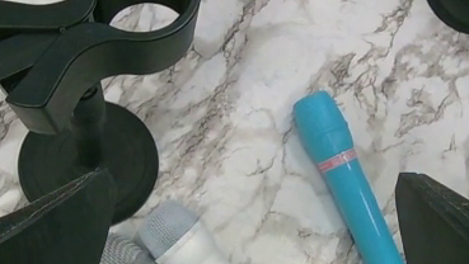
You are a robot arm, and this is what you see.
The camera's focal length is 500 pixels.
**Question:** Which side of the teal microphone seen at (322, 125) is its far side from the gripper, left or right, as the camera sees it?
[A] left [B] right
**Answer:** B

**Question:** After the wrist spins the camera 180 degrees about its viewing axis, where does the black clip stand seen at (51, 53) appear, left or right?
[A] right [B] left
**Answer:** A

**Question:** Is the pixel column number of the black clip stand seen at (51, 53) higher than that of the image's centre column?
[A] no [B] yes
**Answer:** A

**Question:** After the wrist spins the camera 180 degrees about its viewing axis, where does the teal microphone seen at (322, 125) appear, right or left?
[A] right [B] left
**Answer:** B

